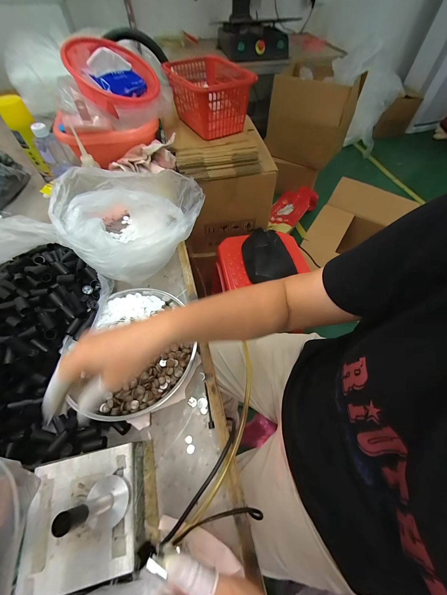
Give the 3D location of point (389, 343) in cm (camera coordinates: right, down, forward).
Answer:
(15.6, 4.4, 21.6)

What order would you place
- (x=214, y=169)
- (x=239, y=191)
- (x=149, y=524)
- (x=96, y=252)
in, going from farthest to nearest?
(x=239, y=191)
(x=214, y=169)
(x=96, y=252)
(x=149, y=524)

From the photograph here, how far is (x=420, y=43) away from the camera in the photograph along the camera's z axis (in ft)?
5.683

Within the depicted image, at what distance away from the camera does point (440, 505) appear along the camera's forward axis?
0.180 meters

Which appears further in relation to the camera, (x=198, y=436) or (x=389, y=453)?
(x=198, y=436)

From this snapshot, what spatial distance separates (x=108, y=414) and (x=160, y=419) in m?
0.078

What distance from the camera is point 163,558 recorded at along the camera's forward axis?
18.9cm

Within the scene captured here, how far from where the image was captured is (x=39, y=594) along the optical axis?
23.9 centimetres

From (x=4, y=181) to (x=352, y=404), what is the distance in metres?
0.936

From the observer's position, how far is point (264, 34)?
3.862ft

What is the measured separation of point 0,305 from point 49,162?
0.439m

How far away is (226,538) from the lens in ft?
0.966

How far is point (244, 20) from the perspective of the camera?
3.893ft

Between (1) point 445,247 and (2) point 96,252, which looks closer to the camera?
(1) point 445,247

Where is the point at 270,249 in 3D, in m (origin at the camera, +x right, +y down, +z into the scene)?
(0.150, -0.154, 0.732)

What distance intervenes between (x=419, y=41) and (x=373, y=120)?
563 millimetres

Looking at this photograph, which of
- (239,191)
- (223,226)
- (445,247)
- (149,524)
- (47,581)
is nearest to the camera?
(445,247)

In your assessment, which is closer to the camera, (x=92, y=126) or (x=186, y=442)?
(x=186, y=442)

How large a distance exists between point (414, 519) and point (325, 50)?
5.871ft

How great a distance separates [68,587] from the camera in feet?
0.794

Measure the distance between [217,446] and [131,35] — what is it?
1176 mm

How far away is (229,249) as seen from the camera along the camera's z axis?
2.630ft

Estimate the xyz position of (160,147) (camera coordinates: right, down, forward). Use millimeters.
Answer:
(-171, -409, 626)
